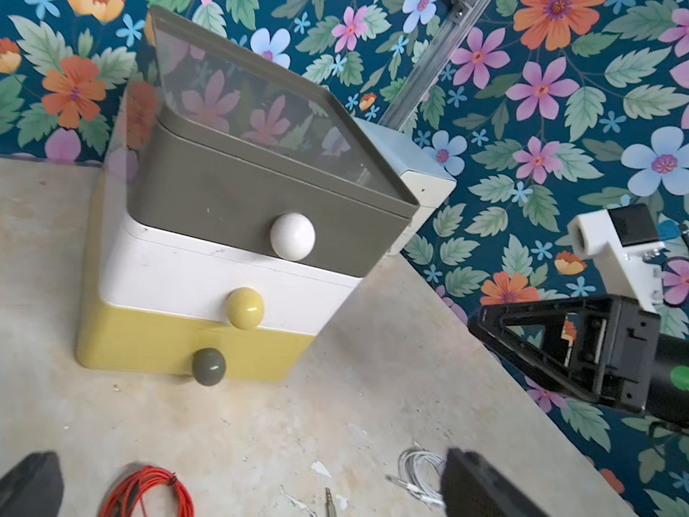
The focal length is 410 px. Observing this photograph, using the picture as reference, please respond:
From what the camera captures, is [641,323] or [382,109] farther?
[382,109]

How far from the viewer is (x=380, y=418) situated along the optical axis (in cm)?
47.8

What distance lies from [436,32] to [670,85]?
1.145ft

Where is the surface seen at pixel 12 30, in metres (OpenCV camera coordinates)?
(-0.333, -0.216, 0.346)

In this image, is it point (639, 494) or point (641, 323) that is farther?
point (639, 494)

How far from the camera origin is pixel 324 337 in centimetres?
51.9

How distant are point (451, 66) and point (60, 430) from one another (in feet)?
2.75

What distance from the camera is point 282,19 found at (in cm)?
55.1

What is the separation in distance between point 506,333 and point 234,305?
0.20 meters

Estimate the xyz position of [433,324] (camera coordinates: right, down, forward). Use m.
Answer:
(0.134, 0.099, 0.714)

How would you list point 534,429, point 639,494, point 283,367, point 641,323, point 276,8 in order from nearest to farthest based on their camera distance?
point 641,323
point 283,367
point 276,8
point 534,429
point 639,494

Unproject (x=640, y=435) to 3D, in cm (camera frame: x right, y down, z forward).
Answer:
(42.2, 24.1, 72.0)

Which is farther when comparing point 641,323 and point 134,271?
point 641,323

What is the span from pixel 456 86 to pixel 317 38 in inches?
13.04

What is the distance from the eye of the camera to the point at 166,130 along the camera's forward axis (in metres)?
0.20

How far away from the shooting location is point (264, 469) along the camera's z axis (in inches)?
13.54

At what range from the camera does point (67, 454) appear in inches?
10.00

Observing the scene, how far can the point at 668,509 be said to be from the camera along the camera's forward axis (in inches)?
27.95

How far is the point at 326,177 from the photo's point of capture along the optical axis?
10.24 inches

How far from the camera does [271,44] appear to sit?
0.56 meters

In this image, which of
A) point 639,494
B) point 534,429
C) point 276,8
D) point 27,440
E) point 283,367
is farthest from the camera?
point 639,494

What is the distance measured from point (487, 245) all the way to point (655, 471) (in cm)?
38.0

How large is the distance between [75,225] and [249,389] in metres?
0.24
